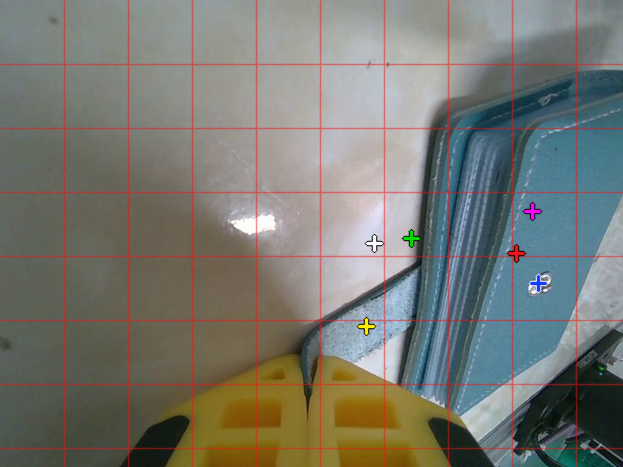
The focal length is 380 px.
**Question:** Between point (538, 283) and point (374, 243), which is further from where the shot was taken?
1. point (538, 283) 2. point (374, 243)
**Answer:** 1.

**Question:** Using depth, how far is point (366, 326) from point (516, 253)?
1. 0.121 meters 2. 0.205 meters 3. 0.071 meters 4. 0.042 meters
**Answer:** 4.

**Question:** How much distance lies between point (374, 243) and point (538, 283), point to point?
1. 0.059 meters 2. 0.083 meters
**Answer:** 1.

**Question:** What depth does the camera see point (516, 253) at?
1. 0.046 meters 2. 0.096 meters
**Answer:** 2.

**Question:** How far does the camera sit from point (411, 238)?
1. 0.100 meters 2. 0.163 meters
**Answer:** 1.

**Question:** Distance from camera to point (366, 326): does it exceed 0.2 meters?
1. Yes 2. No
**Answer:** 2.

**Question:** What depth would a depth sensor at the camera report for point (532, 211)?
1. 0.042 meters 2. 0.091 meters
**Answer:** 2.

